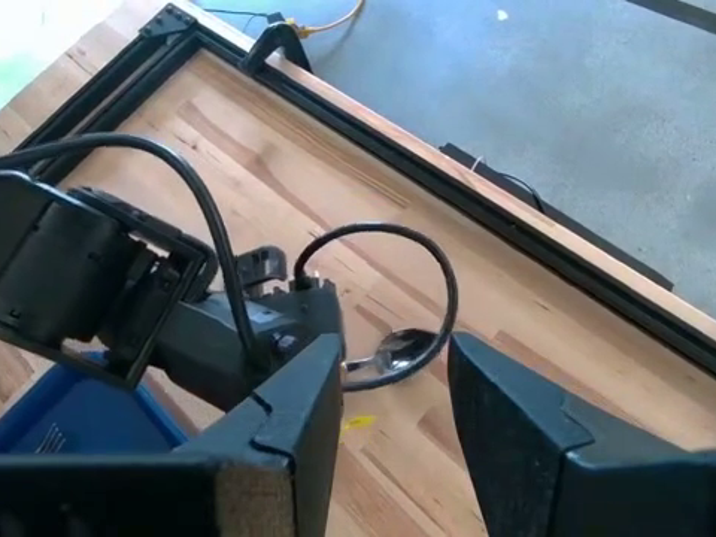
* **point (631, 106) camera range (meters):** 1.45
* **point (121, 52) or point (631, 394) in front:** point (631, 394)
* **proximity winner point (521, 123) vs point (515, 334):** point (515, 334)
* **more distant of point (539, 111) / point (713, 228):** point (539, 111)
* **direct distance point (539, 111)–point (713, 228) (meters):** 0.58
